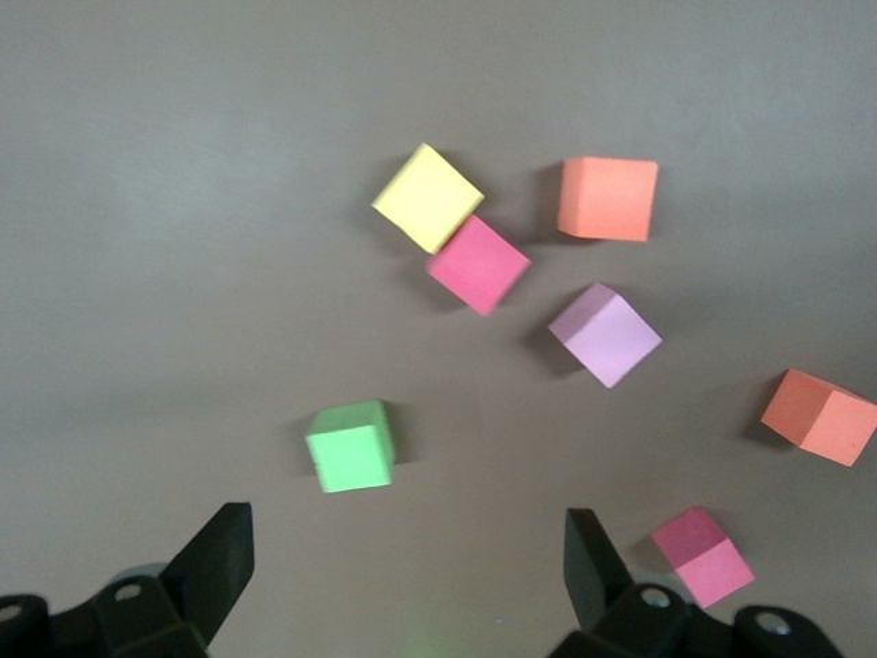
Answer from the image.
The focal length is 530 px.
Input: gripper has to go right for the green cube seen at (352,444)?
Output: Nope
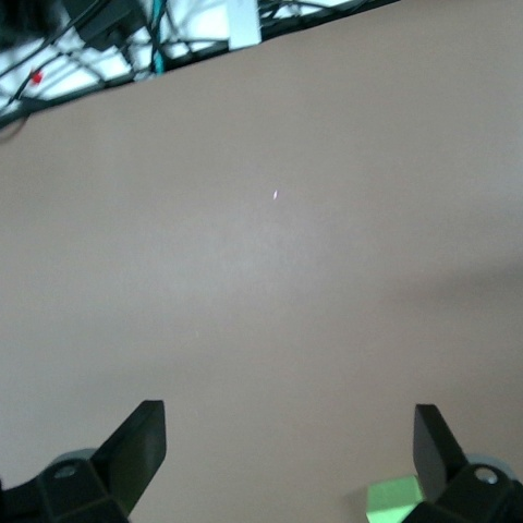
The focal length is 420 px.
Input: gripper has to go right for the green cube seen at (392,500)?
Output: Yep
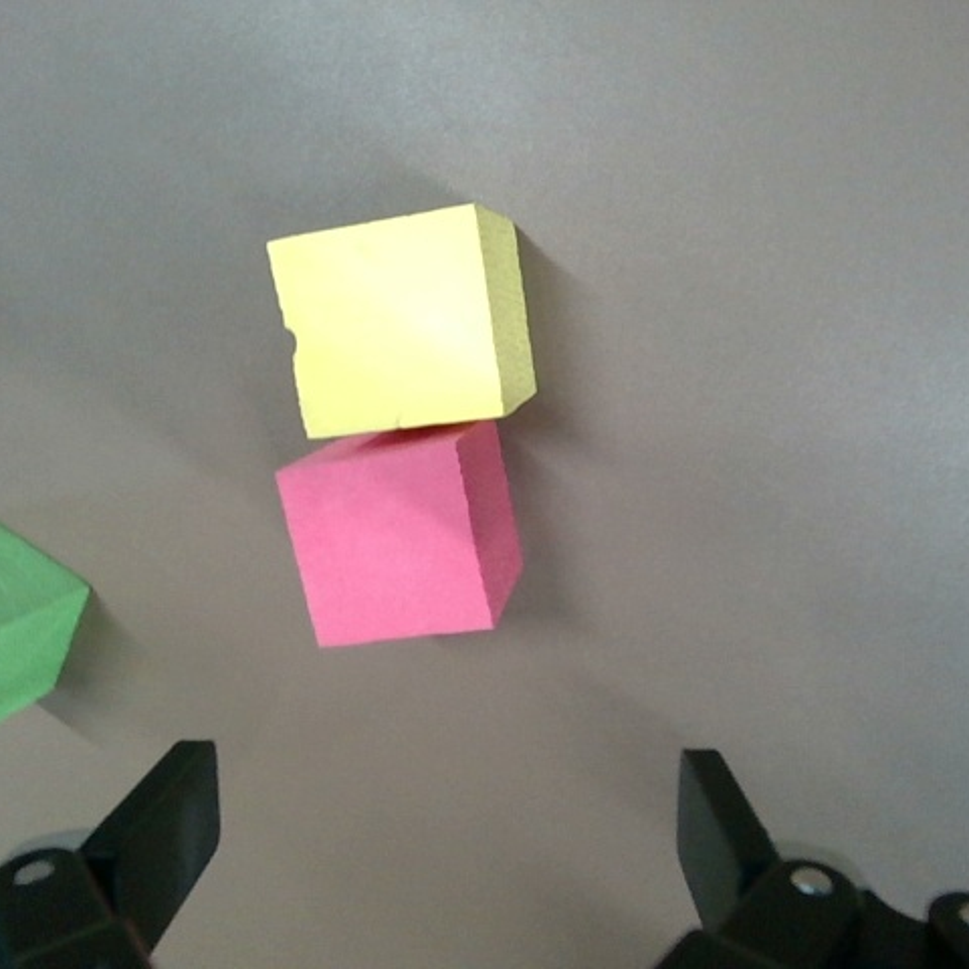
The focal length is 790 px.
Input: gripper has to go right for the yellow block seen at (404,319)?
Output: Nope
